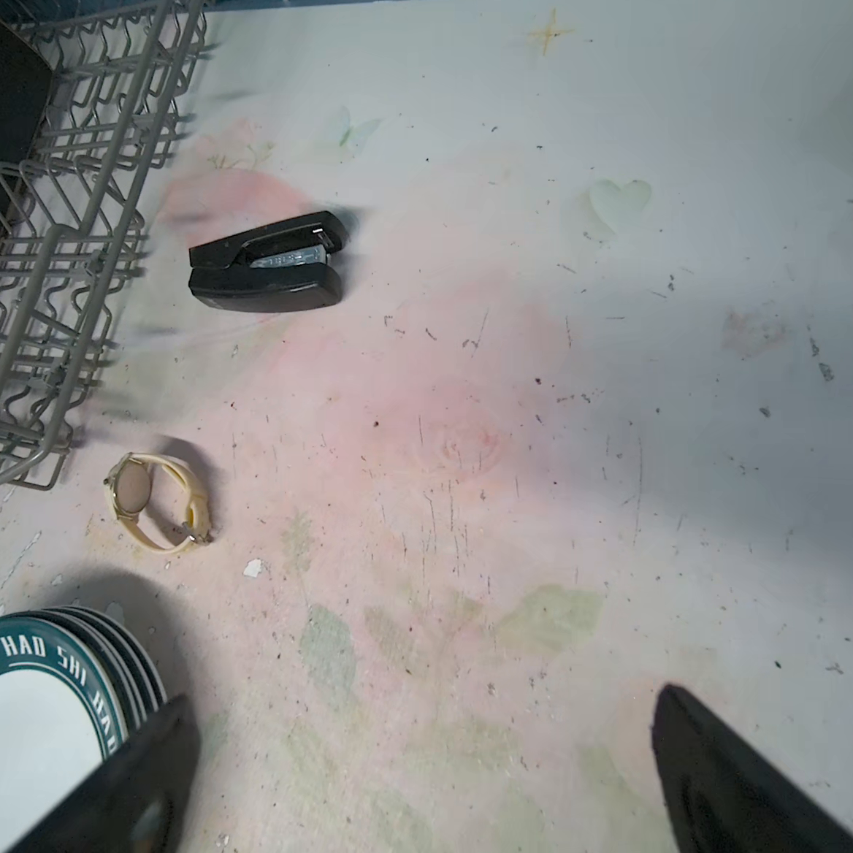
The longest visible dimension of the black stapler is 10 centimetres.
